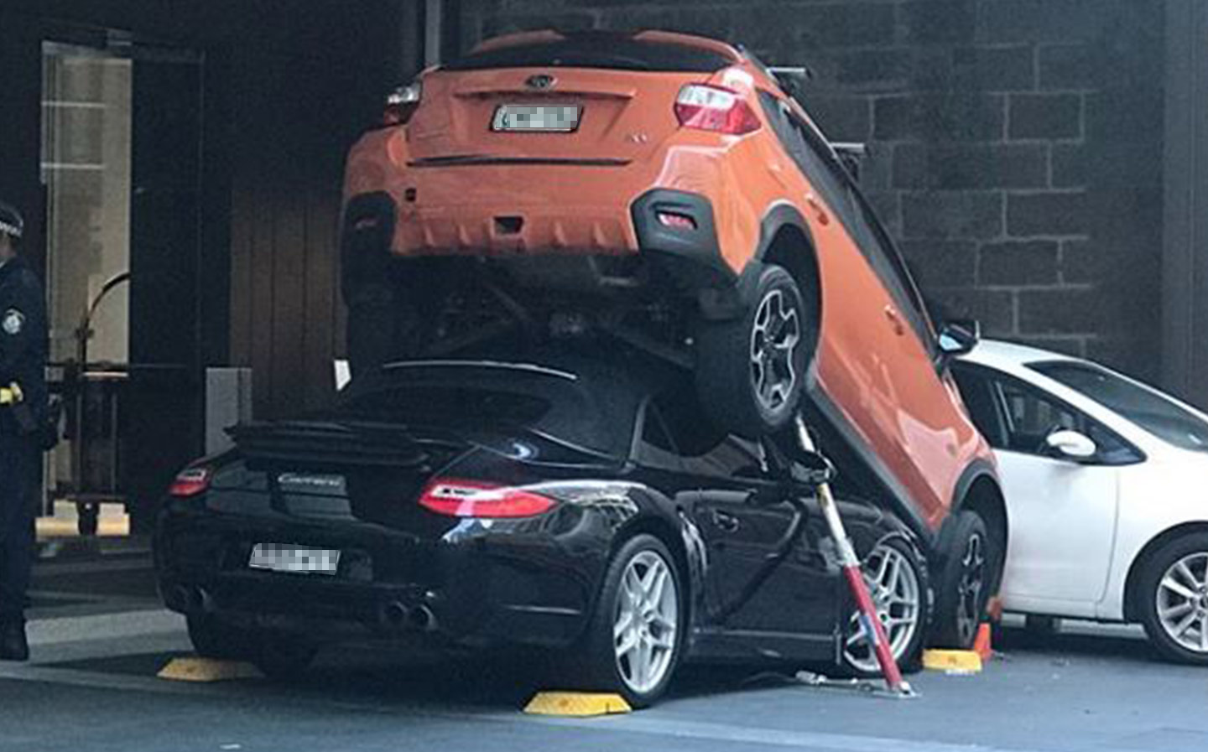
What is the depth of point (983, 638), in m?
13.227
